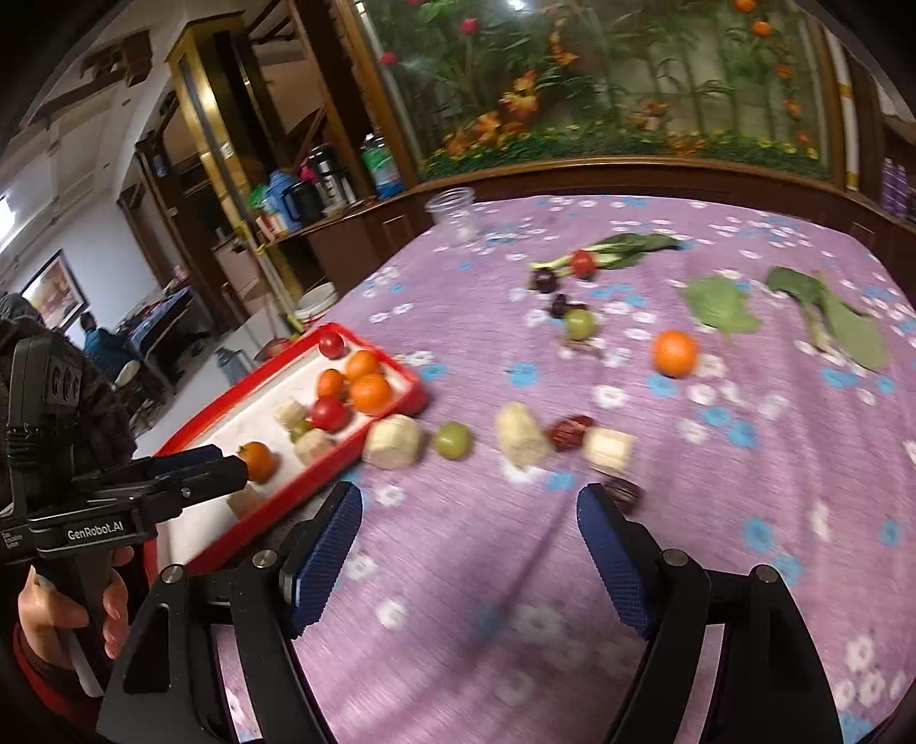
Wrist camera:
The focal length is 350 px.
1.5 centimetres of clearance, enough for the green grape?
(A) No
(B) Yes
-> A
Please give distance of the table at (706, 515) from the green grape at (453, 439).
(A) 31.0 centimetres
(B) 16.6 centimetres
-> B
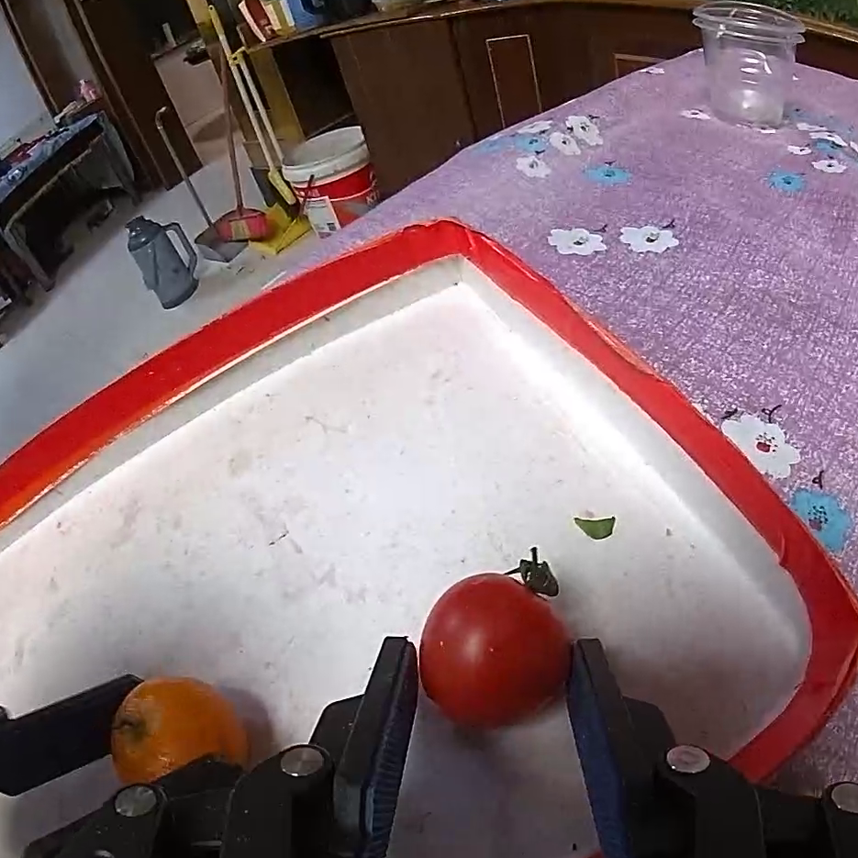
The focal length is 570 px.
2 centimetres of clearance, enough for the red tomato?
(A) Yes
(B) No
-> B
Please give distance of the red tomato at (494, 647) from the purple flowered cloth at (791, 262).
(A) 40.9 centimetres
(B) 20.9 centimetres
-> B
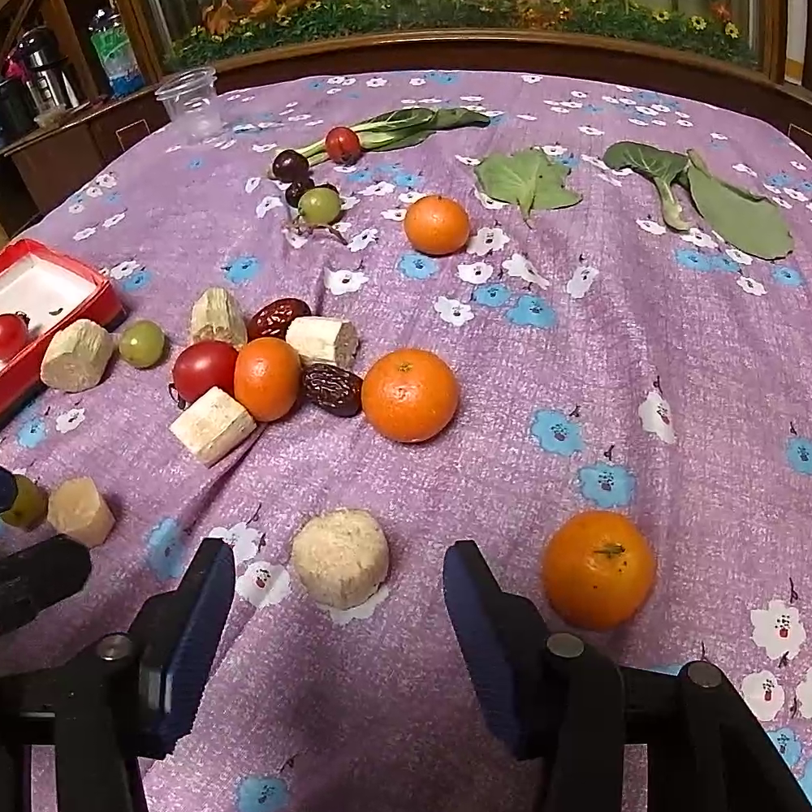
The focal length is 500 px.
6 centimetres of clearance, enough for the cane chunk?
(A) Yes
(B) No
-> A
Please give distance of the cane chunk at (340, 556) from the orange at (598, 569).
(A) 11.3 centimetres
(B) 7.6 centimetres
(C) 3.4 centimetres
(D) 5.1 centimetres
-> B
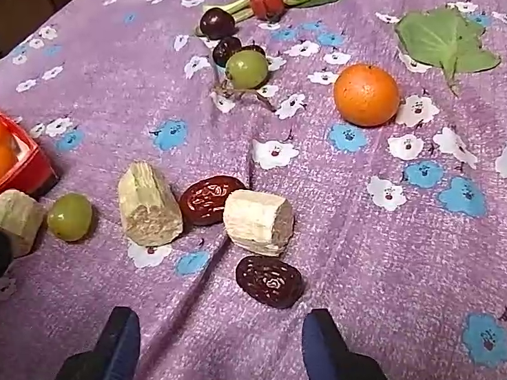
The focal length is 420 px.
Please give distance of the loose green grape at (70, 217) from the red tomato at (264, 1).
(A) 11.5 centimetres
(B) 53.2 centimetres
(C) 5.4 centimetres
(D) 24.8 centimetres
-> D
